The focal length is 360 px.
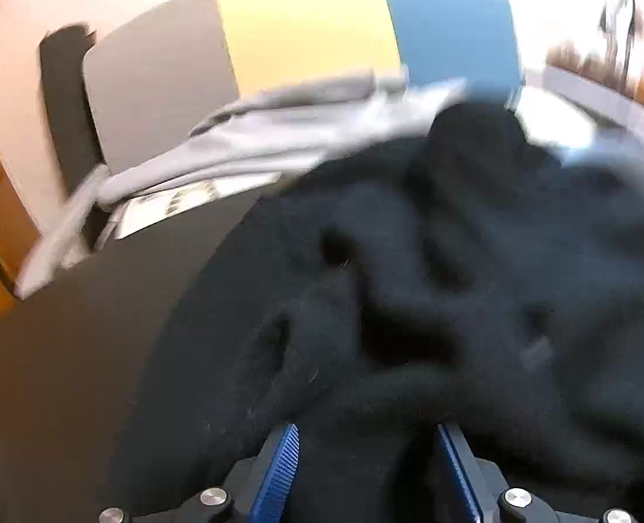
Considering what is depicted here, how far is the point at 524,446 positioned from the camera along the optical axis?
9.6 cm

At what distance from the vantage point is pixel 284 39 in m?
0.724

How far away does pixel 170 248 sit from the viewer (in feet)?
1.069

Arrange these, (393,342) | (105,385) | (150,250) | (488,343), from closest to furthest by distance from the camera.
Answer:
1. (488,343)
2. (393,342)
3. (105,385)
4. (150,250)

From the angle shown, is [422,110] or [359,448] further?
[422,110]

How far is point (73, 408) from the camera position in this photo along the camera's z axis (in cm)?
20.1

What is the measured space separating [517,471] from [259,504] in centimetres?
9.0

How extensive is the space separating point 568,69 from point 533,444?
4.676 ft

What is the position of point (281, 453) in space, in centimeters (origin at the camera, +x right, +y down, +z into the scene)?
(-1.3, 5.6, 9.5)

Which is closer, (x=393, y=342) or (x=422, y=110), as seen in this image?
(x=393, y=342)

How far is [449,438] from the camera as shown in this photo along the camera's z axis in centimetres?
9.4

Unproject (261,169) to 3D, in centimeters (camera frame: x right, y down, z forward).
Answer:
(-10.7, -16.3, 61.4)

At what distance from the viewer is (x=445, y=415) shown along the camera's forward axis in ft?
0.361

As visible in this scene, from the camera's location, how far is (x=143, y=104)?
74.4 centimetres

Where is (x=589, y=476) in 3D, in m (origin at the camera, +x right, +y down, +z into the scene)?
(0.093, 0.071, 0.082)

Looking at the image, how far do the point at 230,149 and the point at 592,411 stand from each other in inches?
26.05

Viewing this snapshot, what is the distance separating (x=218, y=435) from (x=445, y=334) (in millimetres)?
100

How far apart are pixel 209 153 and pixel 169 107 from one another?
25.5 centimetres

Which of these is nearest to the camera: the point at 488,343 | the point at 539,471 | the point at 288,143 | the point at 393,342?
the point at 539,471

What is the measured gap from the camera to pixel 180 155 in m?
0.674

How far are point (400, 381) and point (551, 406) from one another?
5.9 cm

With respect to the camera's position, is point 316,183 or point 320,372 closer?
point 320,372

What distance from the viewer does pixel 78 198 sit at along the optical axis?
65.1cm
